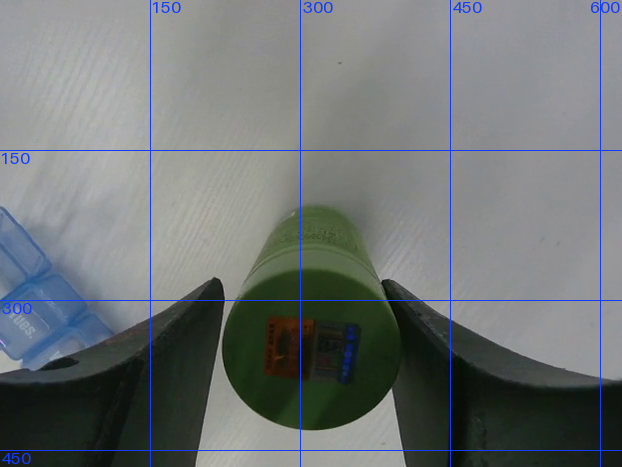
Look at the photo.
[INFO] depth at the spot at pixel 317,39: 19 cm
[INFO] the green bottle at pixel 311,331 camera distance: 10 cm
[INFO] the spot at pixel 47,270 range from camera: 20 cm
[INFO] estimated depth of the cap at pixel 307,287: 10 cm
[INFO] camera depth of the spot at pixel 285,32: 19 cm
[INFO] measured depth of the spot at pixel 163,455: 9 cm
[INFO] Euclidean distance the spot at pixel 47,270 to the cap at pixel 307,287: 17 cm
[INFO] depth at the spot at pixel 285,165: 20 cm
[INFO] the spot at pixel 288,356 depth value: 11 cm
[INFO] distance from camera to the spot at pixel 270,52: 19 cm
